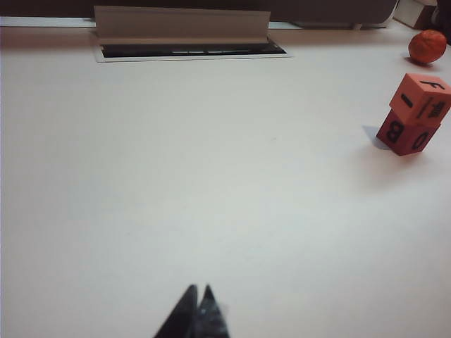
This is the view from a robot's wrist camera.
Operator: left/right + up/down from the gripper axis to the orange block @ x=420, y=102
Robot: Right 9.8 inches / down 1.8 inches.
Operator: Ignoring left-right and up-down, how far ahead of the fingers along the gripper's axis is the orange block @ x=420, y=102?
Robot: About 13.4 inches.
